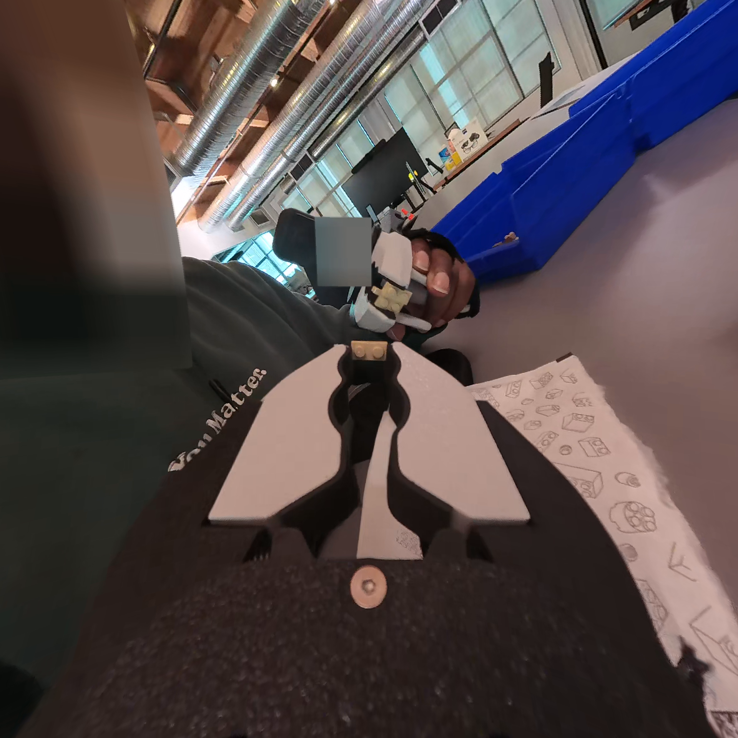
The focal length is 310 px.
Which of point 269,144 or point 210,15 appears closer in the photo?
point 210,15

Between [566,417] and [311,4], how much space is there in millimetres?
4141

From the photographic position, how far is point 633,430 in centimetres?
17.9

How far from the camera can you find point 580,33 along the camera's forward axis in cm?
474.5

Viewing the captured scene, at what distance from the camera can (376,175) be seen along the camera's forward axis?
484.7 centimetres

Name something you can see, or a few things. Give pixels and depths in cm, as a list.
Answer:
- small tan two-stud plate (369, 351): 13.2 cm

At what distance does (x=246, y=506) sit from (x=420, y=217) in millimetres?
1429

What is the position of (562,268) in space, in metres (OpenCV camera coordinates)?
(0.229, -0.118, 0.365)

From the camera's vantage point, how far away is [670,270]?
0.256m

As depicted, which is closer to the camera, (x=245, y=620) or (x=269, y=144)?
(x=245, y=620)

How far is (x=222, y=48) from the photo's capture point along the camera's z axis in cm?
331.8

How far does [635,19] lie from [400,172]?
2857 mm

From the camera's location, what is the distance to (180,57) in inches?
124.70

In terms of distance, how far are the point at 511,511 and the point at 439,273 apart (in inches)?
6.75

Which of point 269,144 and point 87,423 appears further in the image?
point 269,144

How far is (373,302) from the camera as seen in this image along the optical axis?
19.7 centimetres

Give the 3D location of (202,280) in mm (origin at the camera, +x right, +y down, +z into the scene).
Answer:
(-208, -110, 387)

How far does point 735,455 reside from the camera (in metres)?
0.142
